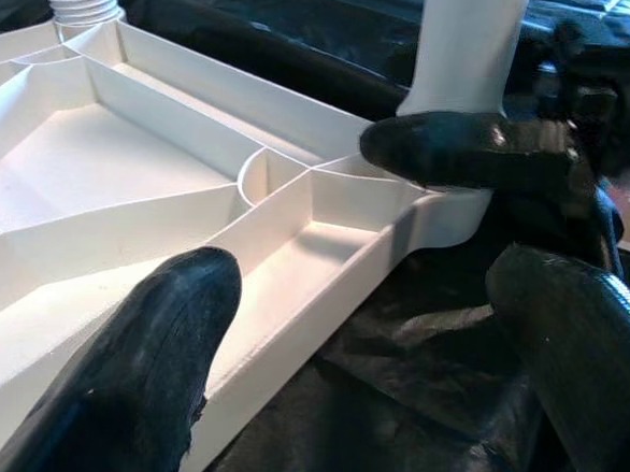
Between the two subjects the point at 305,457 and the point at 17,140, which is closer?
the point at 305,457

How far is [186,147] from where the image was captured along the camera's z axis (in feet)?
0.888

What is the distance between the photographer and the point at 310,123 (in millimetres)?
257

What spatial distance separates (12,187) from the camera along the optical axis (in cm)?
25.4

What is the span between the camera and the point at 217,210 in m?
0.217

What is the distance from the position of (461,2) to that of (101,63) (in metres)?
0.249

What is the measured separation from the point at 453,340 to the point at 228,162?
0.503 feet

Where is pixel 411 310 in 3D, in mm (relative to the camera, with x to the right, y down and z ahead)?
(45, 34, 200)

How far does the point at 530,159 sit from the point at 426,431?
0.106m

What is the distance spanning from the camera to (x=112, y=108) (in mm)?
306

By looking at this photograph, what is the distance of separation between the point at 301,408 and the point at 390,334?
5.1cm

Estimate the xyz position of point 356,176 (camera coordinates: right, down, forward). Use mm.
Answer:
(19, -28, 203)

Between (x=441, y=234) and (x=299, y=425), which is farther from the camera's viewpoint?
(x=441, y=234)

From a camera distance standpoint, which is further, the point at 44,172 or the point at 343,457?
the point at 44,172

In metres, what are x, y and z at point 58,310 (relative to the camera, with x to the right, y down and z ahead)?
(-0.110, 0.032, 0.190)

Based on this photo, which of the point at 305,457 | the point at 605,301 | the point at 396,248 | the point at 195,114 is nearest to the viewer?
the point at 605,301

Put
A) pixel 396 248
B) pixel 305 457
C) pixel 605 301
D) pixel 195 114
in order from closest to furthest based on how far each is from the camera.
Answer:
pixel 605 301 < pixel 305 457 < pixel 396 248 < pixel 195 114

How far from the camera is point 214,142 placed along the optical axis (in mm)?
256

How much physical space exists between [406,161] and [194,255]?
94 millimetres

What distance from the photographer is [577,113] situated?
148 millimetres

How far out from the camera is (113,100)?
0.303 metres

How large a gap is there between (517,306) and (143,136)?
26.2 cm

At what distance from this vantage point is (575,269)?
0.075m
